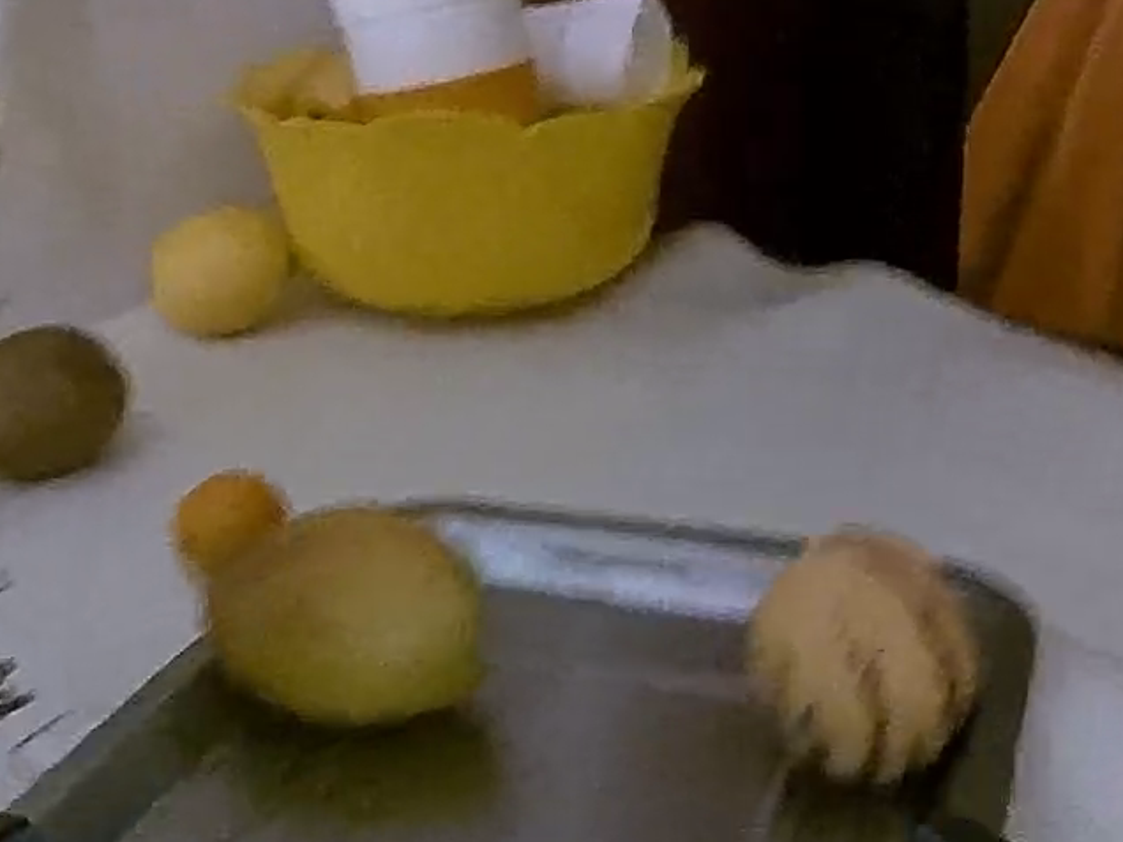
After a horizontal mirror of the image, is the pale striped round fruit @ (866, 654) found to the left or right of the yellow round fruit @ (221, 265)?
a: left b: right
a
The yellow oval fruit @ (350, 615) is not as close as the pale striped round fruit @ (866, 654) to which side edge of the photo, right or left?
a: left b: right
b
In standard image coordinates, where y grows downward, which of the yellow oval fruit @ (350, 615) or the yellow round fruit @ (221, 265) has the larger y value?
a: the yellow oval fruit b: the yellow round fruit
a
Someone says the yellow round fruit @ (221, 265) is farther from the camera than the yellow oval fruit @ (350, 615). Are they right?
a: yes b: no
a
